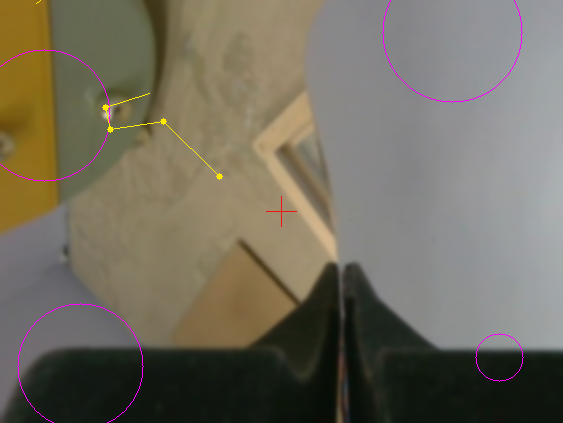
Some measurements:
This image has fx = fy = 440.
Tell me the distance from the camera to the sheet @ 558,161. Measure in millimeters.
193
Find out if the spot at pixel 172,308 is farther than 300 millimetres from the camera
Yes.
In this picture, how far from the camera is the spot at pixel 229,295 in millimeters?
480
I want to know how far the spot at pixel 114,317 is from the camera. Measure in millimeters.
801
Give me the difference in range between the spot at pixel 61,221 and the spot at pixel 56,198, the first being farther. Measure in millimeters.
344
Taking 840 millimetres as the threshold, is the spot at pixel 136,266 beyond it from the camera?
No.
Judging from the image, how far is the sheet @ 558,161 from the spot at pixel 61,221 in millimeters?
704
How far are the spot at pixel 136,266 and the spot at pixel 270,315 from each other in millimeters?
232
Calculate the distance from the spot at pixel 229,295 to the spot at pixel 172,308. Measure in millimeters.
146
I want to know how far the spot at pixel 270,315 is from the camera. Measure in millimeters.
450
